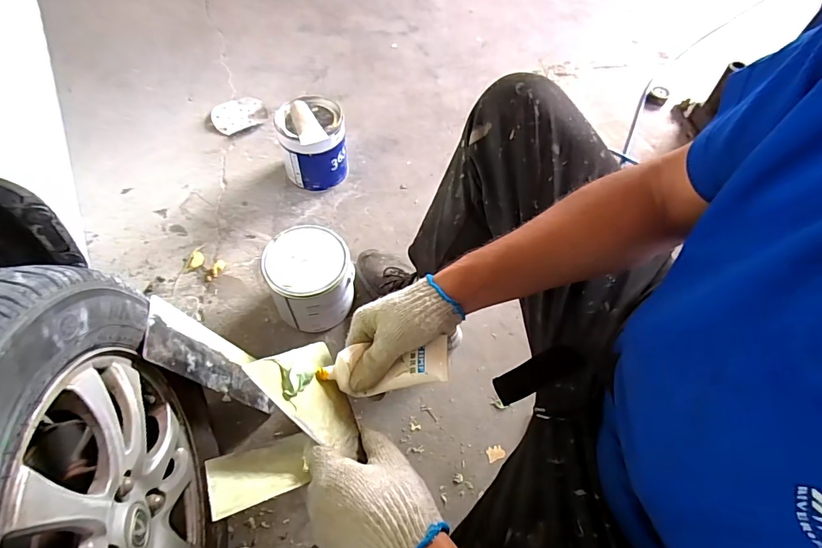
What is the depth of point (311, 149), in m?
0.94
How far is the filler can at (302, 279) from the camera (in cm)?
83.8
